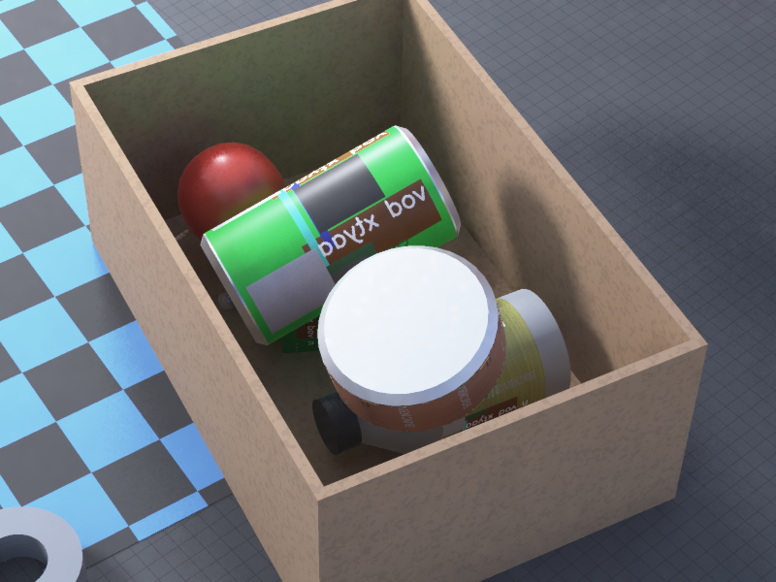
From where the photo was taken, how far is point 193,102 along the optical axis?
1.04 m

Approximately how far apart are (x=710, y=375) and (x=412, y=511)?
238mm

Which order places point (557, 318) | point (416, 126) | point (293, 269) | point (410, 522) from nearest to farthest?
1. point (410, 522)
2. point (293, 269)
3. point (557, 318)
4. point (416, 126)

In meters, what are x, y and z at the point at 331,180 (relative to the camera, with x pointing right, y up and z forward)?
(-0.029, 0.056, 0.963)

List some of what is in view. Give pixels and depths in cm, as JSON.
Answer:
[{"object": "can", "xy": [328, 231], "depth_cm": 95.3}]

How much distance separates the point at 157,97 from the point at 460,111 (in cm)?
16.4

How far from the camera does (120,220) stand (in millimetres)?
993

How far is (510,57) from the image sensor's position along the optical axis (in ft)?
3.93

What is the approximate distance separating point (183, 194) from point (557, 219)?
0.20 m

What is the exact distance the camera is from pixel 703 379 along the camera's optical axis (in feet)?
3.35

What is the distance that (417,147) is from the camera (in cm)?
96.3

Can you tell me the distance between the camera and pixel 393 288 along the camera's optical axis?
88.7 centimetres

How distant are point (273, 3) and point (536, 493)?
45.6 cm

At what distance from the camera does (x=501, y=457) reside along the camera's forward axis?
2.832ft

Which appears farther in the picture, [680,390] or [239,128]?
[239,128]

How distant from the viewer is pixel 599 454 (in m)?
0.90

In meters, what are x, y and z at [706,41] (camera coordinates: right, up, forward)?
(0.203, 0.159, 1.211)

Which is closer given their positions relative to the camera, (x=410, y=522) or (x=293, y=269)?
(x=410, y=522)
